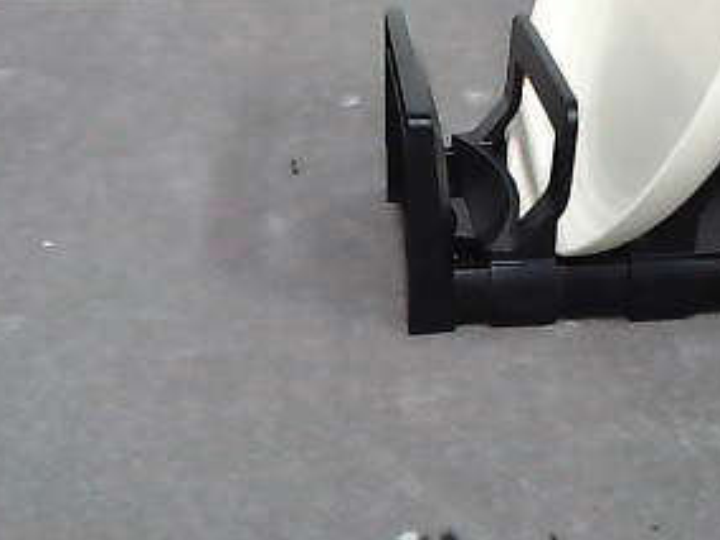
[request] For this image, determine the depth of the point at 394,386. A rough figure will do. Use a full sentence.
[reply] The point at 394,386 has a depth from the camera of 37 cm.
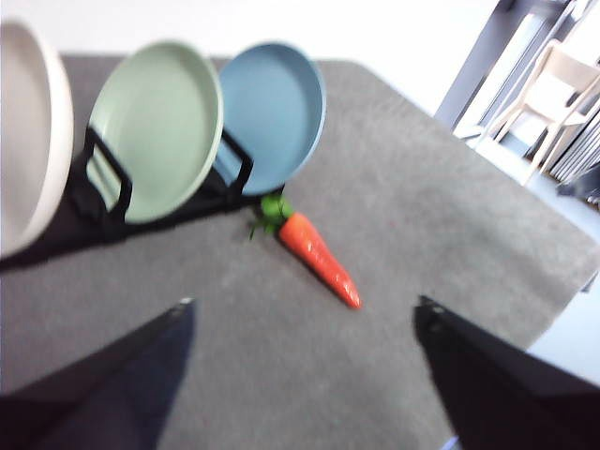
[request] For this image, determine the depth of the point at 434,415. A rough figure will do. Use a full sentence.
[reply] The point at 434,415 has a depth from the camera of 44 cm.
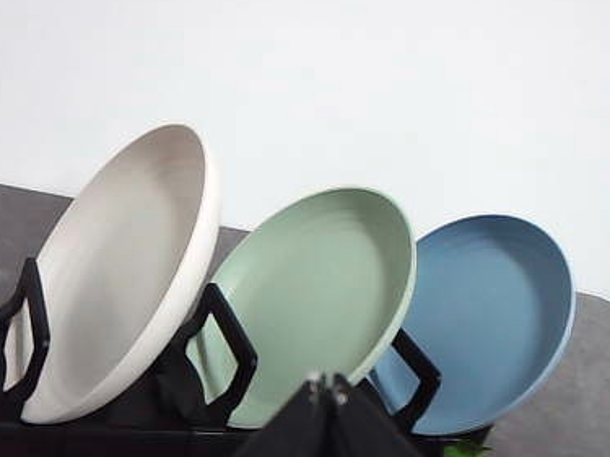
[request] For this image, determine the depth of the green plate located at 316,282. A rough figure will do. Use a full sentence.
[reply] The green plate located at 316,282 has a depth from the camera of 56 cm.
